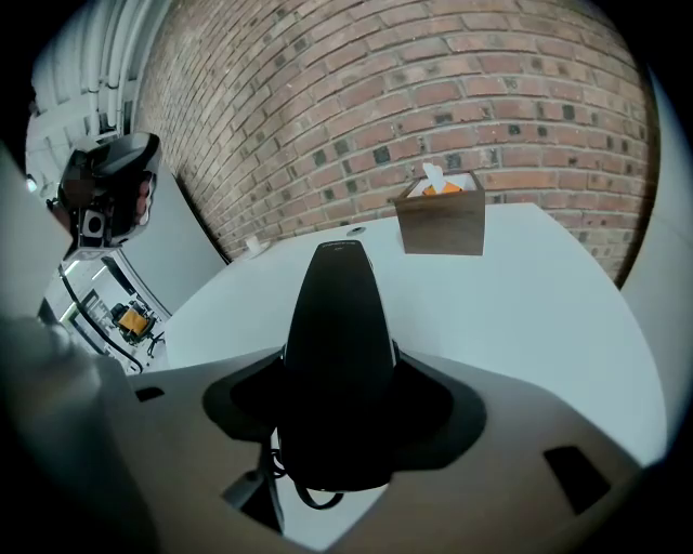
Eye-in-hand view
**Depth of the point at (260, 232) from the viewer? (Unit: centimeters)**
77.2 centimetres

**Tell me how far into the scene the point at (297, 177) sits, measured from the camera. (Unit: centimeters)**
51.4 centimetres

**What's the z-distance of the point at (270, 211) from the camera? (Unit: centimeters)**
66.0 centimetres

